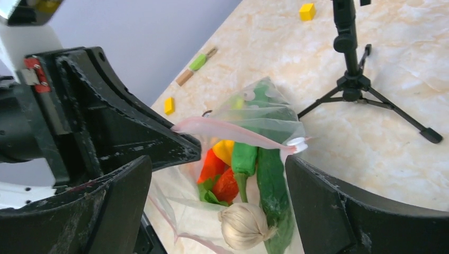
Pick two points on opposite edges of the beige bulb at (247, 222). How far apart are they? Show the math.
Actual size: about 4.4 cm
Edges: (223, 235), (264, 214)
Apparent size = sqrt((264 - 223)^2 + (235 - 214)^2) = 46 px
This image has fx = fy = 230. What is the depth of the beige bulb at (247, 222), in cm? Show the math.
Distance from the camera = focal length * actual size / apparent size = 230 * 4.4 / 46 = 22.0 cm
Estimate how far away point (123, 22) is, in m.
0.606
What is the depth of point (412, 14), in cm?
39.4
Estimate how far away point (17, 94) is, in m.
0.133
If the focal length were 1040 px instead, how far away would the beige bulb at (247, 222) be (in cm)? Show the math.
Distance from the camera = focal length * actual size / apparent size = 1040 * 4.4 / 46 = 99.5 cm
